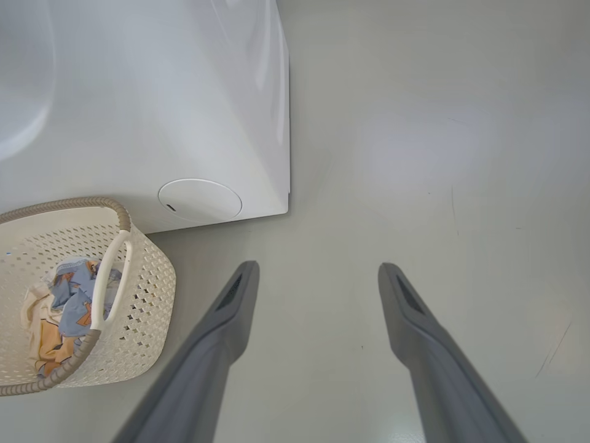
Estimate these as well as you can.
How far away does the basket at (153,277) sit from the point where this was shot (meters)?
Around 0.391 m
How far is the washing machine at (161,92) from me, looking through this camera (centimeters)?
Around 26.3 cm
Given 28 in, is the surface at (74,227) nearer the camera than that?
Yep
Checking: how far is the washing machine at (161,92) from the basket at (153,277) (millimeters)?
Around 231 mm
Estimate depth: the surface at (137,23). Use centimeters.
Around 21.2 cm
